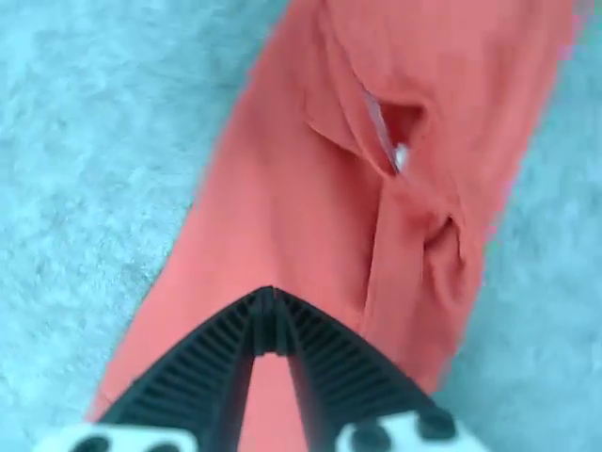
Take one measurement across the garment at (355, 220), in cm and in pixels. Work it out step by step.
Actual size: about 13.9 cm
Endpoints: (215, 152), (479, 281)
Size in the image = sqrt((479 - 215)^2 + (281 - 152)^2) = 294 px
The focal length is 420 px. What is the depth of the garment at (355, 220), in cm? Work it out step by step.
Distance from the camera = focal length * actual size / size in the image = 420 * 13.9 / 294 = 19.9 cm
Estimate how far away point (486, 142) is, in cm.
18.7
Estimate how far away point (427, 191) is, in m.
0.192
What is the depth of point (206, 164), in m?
0.208
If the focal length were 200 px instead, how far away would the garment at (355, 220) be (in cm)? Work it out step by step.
Distance from the camera = focal length * actual size / size in the image = 200 * 13.9 / 294 = 9.5 cm
